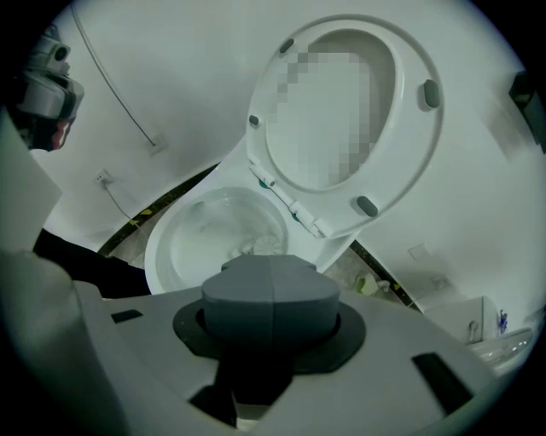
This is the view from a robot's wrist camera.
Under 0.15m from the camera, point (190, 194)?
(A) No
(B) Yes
(A) No

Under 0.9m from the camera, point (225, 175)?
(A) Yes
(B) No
(A) Yes

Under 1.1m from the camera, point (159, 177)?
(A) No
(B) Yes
(B) Yes

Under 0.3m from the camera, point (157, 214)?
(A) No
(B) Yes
(A) No

